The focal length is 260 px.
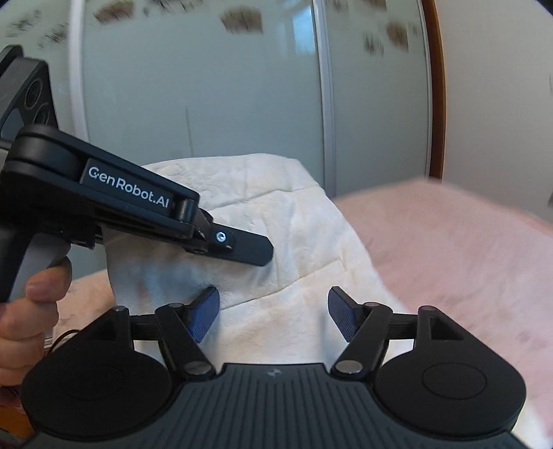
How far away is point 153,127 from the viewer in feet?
2.179

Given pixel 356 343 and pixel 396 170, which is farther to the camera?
pixel 396 170

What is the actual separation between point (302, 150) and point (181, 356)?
942 millimetres

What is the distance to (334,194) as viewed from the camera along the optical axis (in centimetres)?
106.0

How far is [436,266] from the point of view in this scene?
1.144 feet

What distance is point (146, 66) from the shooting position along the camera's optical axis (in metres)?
0.579

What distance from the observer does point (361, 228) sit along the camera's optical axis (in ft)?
1.505

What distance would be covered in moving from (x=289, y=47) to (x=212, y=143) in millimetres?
482

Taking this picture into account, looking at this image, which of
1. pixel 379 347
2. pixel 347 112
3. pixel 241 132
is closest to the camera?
pixel 379 347

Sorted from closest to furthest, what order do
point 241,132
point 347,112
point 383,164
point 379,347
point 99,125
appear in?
point 379,347 → point 99,125 → point 241,132 → point 347,112 → point 383,164

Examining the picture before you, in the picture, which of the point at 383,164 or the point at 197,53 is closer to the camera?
the point at 197,53

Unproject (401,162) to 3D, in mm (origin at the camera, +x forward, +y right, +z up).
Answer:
(1293, 695, 402)

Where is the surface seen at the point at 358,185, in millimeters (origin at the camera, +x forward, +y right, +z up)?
(1143, 373, 224)

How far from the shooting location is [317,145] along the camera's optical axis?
95.7 cm

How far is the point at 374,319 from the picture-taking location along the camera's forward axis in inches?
3.24

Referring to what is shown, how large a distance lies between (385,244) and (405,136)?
1.149 metres

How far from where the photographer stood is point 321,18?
77.7 centimetres

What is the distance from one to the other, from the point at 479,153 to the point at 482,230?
1.080m

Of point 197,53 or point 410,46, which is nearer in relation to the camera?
point 197,53

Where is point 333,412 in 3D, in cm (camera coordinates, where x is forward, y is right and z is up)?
(4.3, 1.2, -3.7)

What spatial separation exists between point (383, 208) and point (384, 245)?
15.7 cm

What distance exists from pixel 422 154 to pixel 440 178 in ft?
0.616

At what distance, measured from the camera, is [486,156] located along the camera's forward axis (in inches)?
41.27
